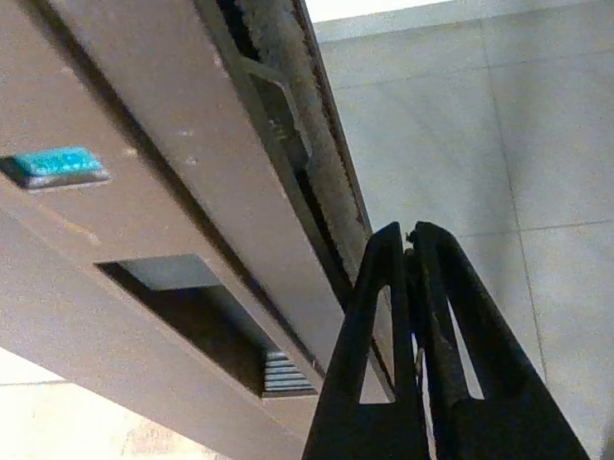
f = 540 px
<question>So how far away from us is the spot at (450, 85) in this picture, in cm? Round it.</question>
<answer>~158 centimeters</answer>
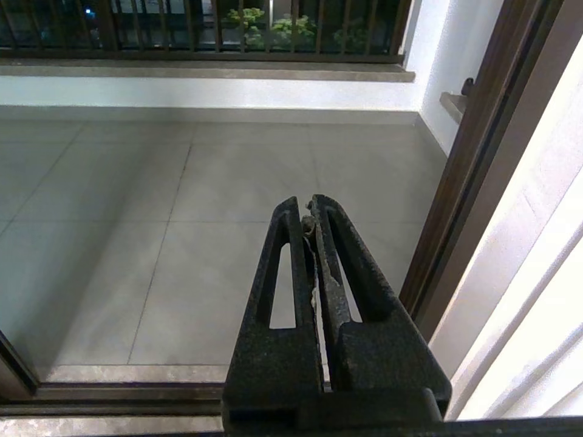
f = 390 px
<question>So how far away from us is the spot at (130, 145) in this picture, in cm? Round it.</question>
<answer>~169 centimeters</answer>
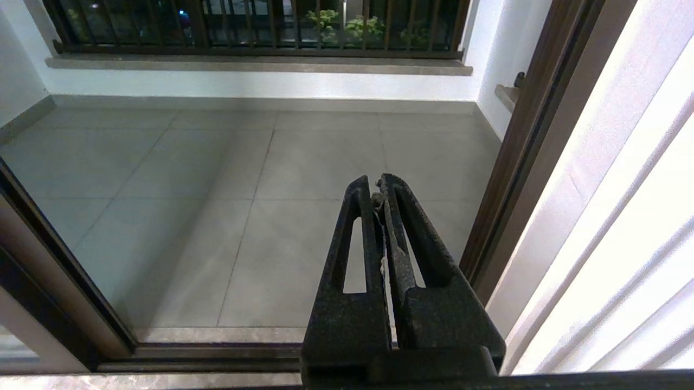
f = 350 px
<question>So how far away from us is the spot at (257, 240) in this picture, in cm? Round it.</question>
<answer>~126 centimeters</answer>
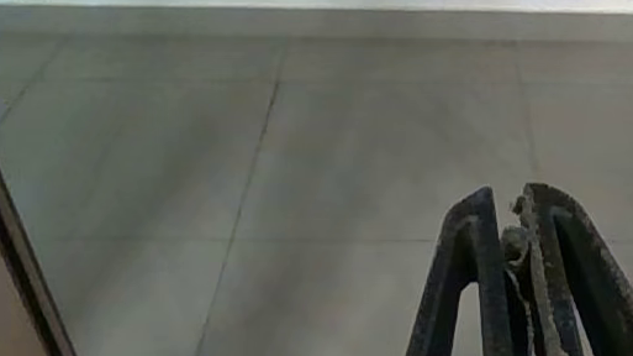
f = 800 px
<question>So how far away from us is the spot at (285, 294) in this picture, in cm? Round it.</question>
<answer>~133 centimeters</answer>
